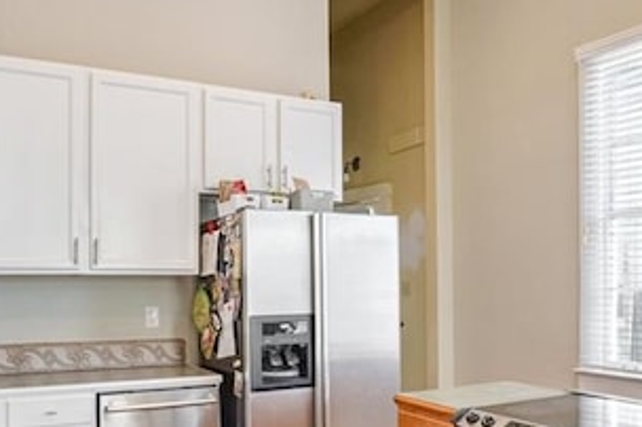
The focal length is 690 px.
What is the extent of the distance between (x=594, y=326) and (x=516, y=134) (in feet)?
4.20

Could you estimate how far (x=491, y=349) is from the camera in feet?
14.0

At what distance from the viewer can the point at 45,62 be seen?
3.57 meters

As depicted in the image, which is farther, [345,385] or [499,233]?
[499,233]

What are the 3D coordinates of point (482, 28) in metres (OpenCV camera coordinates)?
(1.05, -1.19, 4.53)

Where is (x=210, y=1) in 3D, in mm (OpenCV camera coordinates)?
(-640, -1234, 4223)

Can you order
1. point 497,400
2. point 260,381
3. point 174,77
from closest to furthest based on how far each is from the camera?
1. point 497,400
2. point 260,381
3. point 174,77

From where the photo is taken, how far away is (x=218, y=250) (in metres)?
3.57

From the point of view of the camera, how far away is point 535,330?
393cm

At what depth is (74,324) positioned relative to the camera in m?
3.69

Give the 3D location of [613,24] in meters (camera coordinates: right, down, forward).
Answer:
(1.51, -0.97, 3.57)

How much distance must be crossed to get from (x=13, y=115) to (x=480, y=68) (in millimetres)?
2771

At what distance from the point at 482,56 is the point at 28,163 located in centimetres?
279

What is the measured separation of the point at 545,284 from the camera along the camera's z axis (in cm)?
388

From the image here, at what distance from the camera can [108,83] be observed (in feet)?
11.7

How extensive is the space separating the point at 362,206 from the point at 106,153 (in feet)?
8.55

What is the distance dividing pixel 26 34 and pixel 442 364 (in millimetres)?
3148

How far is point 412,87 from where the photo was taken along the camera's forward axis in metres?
5.32

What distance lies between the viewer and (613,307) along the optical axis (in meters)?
3.47

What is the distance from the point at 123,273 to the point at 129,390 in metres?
0.62

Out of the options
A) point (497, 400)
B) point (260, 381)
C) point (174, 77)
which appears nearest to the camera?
point (497, 400)

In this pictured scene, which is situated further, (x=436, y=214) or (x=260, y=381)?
(x=436, y=214)

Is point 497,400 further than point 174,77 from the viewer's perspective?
No
